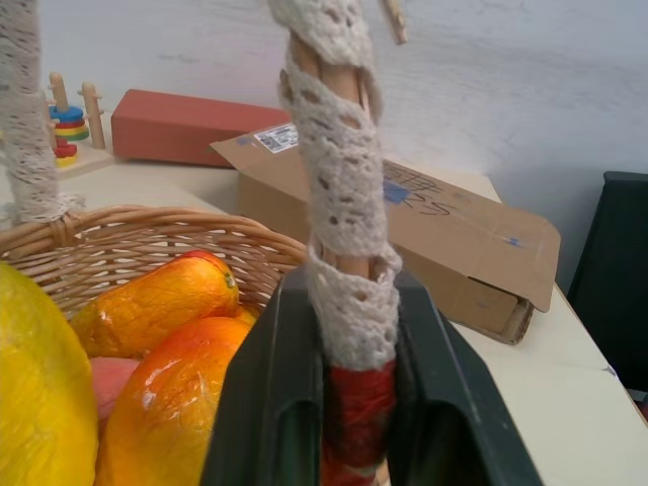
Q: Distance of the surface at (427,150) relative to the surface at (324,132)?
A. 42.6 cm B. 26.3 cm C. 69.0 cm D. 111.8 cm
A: C.
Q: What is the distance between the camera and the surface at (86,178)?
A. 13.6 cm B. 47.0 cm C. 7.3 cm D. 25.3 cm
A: B.
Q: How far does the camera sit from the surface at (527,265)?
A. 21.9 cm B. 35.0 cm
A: B.
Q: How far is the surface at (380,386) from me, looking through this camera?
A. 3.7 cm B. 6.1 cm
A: B.
